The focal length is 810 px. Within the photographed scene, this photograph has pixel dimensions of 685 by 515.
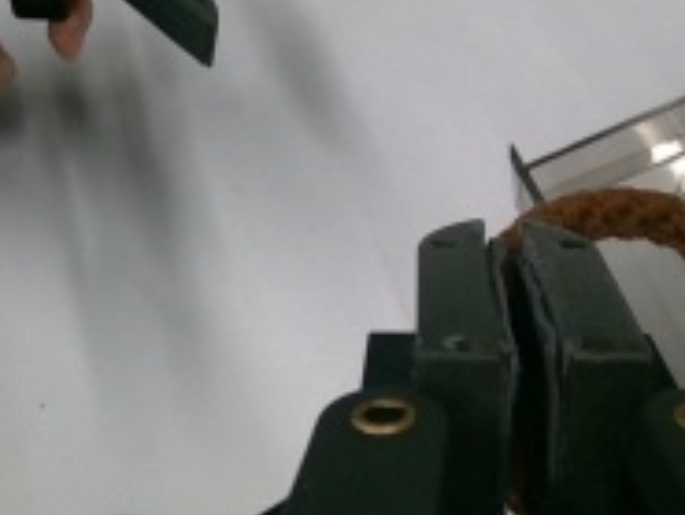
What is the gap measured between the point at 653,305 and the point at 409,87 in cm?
13.1

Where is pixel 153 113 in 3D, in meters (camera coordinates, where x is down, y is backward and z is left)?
(-0.062, -0.349, 0.079)

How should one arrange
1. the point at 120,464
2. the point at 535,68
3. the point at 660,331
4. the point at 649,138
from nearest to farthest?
the point at 649,138 → the point at 660,331 → the point at 120,464 → the point at 535,68

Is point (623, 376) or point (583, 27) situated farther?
point (583, 27)

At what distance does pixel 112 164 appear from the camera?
1.121ft

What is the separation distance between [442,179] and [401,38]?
7.3 cm

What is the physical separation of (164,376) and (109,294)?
43 mm

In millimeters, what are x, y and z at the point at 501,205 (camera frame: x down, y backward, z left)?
(-20, -296, -60)

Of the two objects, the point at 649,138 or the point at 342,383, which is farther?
the point at 342,383

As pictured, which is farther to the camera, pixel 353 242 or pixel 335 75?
pixel 335 75

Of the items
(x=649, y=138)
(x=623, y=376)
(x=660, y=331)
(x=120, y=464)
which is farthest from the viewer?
(x=120, y=464)

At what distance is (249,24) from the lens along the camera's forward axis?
36.0cm

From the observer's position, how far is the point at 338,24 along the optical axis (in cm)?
34.9

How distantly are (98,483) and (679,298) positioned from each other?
8.16 inches

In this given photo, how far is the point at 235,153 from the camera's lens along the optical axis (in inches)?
13.04

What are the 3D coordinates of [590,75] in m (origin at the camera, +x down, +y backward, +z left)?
(-0.072, -0.311, -0.099)

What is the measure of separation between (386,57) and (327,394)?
0.474 ft

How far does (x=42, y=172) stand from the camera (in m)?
0.35

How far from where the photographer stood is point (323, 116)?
12.97 inches

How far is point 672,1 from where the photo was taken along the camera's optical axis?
31.7cm

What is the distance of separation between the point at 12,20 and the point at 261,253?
0.613 feet

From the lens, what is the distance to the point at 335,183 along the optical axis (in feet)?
1.03

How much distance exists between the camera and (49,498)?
286 millimetres
